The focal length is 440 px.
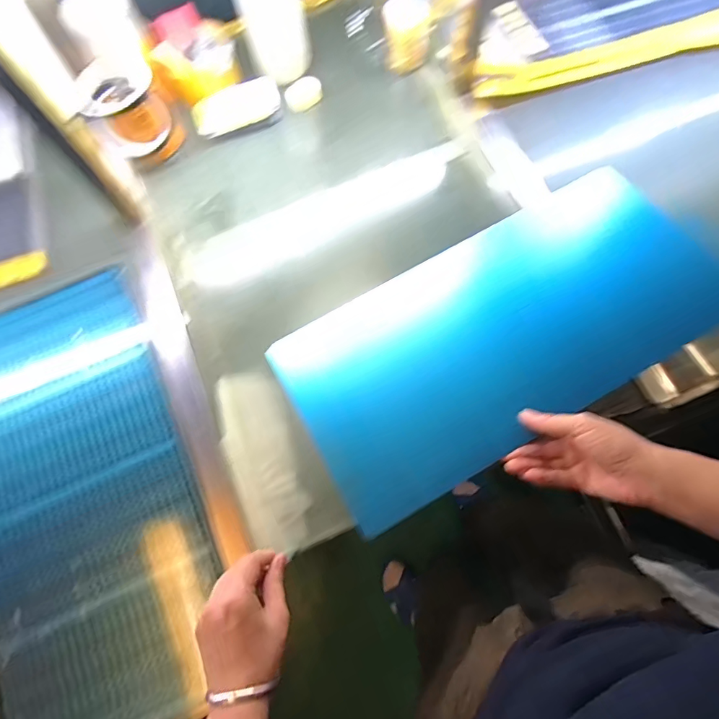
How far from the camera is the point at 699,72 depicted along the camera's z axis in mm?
722

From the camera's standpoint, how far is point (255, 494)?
491mm

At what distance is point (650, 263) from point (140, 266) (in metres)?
0.692

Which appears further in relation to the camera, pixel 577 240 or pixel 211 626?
pixel 577 240

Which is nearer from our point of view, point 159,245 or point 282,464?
point 282,464

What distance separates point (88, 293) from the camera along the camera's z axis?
1.834 feet

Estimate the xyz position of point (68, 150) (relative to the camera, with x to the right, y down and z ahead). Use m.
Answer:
(-0.313, -0.224, 0.469)

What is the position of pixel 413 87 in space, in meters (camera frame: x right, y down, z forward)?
(0.087, -0.442, 0.711)

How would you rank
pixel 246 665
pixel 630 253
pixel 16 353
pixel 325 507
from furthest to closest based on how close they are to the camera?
pixel 630 253, pixel 16 353, pixel 325 507, pixel 246 665

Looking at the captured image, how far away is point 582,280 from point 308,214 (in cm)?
43.4

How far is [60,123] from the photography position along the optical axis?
45.0 cm

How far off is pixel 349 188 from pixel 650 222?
0.406 m

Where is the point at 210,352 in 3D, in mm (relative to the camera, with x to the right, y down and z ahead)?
(-185, -9, 543)

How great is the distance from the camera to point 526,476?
0.428 m

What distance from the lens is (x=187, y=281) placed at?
57.4 centimetres

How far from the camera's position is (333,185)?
62.0 centimetres

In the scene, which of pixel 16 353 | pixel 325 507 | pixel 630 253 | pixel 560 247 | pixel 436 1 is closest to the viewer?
pixel 325 507

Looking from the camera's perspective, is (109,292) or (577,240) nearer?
(109,292)

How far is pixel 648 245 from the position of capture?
59.8 centimetres

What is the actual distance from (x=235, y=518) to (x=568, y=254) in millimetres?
609

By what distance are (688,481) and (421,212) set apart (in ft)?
1.461

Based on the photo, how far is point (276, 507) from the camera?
484mm

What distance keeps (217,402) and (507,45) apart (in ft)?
2.278
